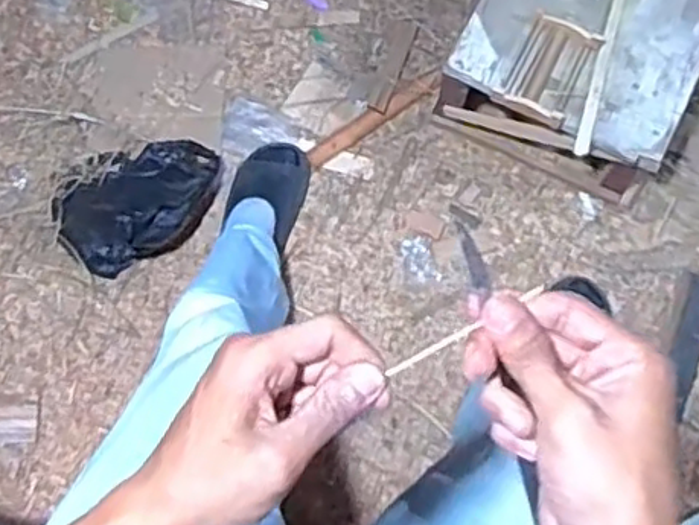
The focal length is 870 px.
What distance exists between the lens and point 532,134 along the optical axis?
129.2 centimetres

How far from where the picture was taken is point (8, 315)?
3.827 ft

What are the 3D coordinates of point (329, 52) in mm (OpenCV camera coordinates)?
(-31, -325, 1321)

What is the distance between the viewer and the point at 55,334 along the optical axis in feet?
3.825

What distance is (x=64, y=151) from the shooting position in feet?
4.003

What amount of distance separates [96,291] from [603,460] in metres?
0.937

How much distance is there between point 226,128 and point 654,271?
645mm

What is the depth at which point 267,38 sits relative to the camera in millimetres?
1317

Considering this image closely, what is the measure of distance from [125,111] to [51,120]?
0.108 m

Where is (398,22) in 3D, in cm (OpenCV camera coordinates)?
(7.7, -37.9, 134.4)

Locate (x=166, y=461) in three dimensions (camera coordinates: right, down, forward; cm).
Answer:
(-7.7, 8.3, 37.5)

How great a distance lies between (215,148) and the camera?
1.252 metres

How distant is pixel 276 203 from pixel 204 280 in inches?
10.86

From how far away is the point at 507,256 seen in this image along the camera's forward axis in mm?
1271

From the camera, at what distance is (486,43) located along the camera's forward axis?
3.777 feet

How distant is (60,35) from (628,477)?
1145 millimetres

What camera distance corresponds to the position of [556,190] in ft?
4.257
